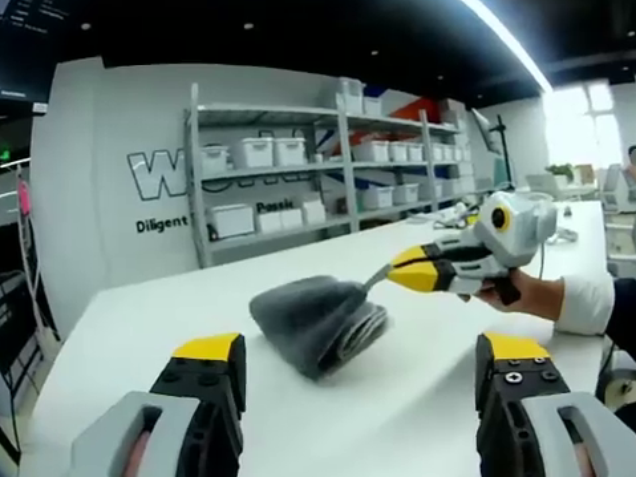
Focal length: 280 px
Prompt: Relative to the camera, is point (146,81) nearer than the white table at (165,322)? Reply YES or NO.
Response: NO

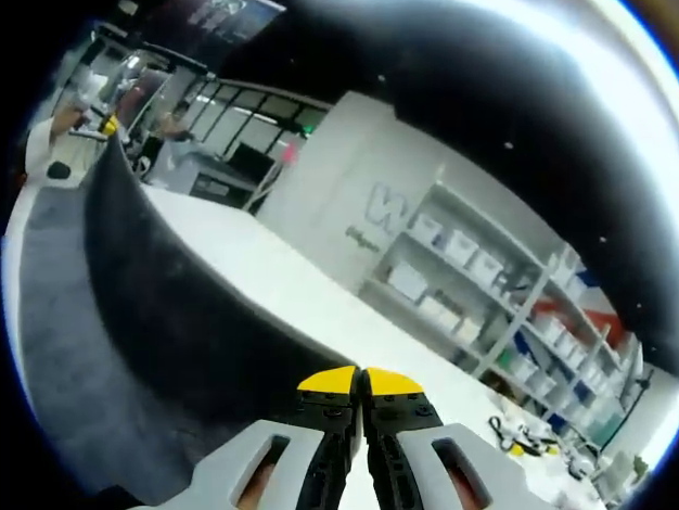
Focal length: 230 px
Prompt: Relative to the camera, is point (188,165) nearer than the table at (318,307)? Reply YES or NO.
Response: NO

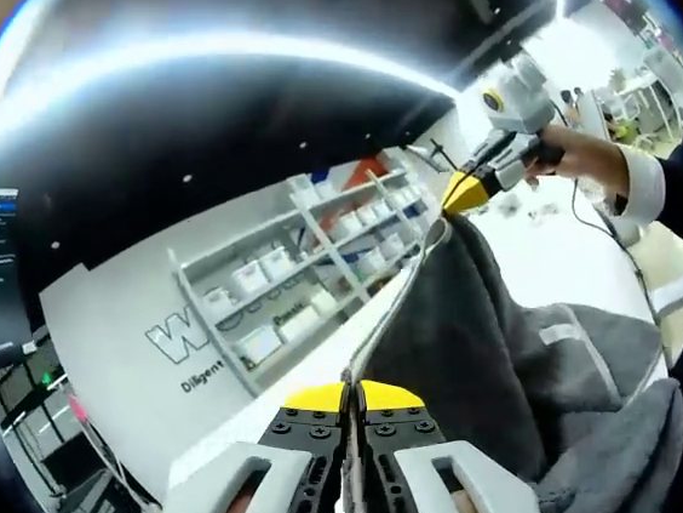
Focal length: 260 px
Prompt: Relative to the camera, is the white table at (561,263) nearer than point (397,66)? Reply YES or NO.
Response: YES

